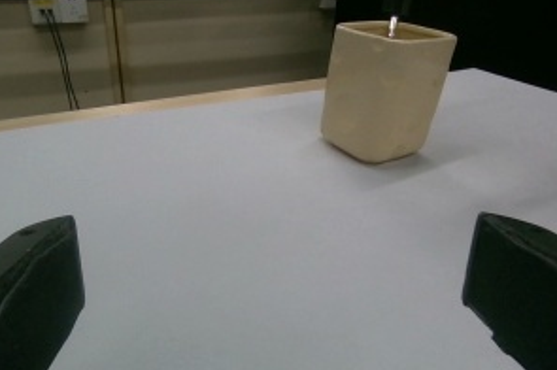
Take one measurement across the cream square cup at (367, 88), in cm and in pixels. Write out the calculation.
Real span ≈ 9.5 cm
Opposite edges: (327, 80), (436, 102)
Apparent span = √((436 − 327)² + (102 − 80)²) = 111 px
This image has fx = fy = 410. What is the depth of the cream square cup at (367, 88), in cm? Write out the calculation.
Distance = focal length × real span ÷ apparent span = 410 × 9.5 ÷ 111 = 35.1 cm
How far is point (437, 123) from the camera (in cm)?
45.9
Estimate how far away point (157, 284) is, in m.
0.23
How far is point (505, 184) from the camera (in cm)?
34.9
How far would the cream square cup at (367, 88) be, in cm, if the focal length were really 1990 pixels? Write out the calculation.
Distance = focal length × real span ÷ apparent span = 1990 × 9.5 ÷ 111 = 170.3 cm
